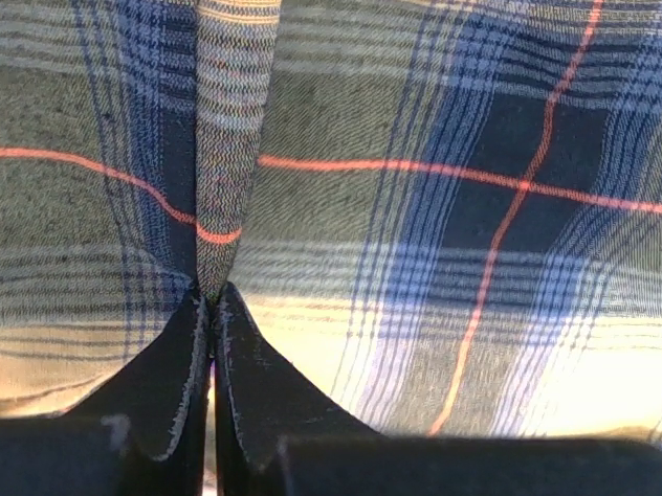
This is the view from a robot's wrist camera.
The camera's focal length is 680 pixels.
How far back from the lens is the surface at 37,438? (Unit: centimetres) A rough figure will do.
3
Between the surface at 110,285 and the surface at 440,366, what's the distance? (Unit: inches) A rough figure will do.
4
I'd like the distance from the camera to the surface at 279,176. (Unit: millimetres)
162
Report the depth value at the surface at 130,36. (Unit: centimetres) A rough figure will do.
13
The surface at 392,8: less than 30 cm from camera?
Yes.
